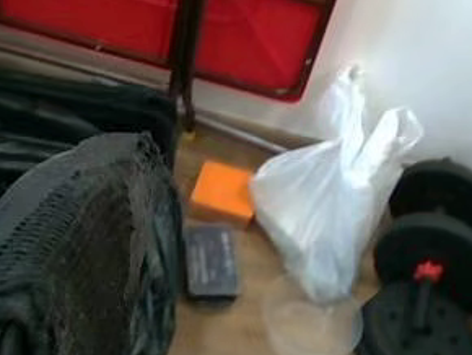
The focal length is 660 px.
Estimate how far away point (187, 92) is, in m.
1.229
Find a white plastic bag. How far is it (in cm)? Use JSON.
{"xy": [319, 196], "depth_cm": 119.4}
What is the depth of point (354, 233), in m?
1.167
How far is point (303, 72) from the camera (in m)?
1.255
